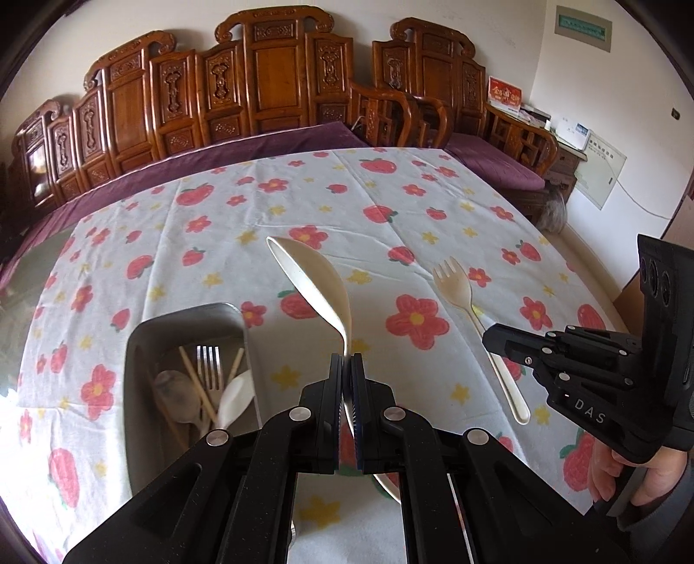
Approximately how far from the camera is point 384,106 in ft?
2.398

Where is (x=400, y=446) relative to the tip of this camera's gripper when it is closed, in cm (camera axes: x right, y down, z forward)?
(1.6, 1.0, -6.1)

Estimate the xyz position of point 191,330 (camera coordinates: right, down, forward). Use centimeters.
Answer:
(-15.1, 3.4, 22.6)

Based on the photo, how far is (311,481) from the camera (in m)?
0.178

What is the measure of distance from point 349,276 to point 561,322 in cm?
31.3

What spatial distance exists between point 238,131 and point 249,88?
20.6 cm

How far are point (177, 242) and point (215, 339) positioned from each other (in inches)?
8.04

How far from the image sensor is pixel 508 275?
0.339m

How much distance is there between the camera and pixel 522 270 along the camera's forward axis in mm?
349

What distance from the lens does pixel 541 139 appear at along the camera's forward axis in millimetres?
873

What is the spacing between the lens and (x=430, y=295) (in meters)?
0.306

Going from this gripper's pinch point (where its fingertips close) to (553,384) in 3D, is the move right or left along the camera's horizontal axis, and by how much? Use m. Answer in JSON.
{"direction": "right", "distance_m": 0.111}

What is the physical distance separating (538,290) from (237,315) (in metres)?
0.395

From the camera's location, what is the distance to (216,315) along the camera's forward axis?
0.222m

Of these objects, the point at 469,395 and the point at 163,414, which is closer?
the point at 163,414

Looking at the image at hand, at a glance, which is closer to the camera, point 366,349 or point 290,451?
point 290,451

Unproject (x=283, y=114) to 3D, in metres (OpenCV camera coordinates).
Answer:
(-0.281, -0.798, 0.959)

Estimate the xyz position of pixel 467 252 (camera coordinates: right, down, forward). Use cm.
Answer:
(17.8, -6.3, 36.0)

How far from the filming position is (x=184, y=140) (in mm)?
876

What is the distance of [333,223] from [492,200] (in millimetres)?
356

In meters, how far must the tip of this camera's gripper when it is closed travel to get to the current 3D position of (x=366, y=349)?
0.131

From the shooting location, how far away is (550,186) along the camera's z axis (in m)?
1.174

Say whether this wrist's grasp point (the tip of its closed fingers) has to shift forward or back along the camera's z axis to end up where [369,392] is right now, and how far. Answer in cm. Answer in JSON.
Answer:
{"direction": "back", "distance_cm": 3.9}

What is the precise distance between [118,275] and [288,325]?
29.8 centimetres

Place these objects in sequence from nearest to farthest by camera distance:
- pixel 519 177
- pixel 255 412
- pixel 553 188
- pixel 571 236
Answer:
pixel 255 412
pixel 519 177
pixel 553 188
pixel 571 236

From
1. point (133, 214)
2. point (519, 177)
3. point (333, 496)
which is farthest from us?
point (519, 177)

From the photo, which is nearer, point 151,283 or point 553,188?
point 151,283
